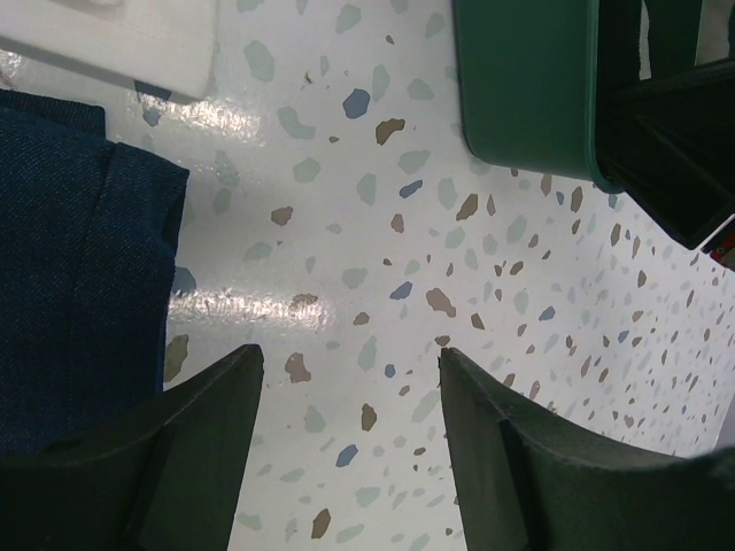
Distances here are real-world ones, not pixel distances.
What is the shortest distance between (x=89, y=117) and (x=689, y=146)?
211mm

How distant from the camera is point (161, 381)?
0.150 metres

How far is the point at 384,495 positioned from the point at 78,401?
0.212 metres

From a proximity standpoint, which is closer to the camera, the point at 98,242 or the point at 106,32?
the point at 98,242

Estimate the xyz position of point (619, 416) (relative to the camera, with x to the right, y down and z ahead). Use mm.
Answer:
(259, 145, 470)

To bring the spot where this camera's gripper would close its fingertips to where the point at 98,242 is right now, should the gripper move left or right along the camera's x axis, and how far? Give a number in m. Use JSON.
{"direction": "left", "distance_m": 0.065}

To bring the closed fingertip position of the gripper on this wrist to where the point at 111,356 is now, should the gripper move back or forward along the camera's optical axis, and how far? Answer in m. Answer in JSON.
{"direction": "back", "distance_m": 0.019}

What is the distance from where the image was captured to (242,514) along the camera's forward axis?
0.235 m

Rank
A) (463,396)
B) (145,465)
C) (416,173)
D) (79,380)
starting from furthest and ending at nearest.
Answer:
(416,173) > (79,380) > (463,396) > (145,465)

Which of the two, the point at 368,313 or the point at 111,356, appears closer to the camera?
the point at 111,356

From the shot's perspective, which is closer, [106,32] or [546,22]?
[106,32]

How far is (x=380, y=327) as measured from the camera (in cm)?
25.5

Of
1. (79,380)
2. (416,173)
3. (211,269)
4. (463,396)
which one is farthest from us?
(416,173)

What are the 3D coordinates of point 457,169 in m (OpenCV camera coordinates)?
(0.048, -0.063, 0.257)

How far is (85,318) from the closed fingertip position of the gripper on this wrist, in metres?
0.077

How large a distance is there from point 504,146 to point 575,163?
0.042m

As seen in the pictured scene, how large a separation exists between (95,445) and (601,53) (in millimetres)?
211

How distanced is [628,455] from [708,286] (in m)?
0.571

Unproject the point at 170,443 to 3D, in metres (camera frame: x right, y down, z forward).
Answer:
(-0.036, 0.029, 0.078)

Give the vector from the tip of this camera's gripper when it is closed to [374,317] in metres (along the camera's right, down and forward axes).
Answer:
(0.008, -0.003, 0.103)

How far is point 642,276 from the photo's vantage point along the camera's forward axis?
41.7 centimetres

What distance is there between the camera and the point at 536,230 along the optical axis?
0.311m

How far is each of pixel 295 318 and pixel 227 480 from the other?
11.7 cm

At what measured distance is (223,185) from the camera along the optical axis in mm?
187

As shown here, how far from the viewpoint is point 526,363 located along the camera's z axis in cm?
34.7

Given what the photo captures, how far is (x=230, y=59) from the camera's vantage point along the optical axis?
6.94 inches

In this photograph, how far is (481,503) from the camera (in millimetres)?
94
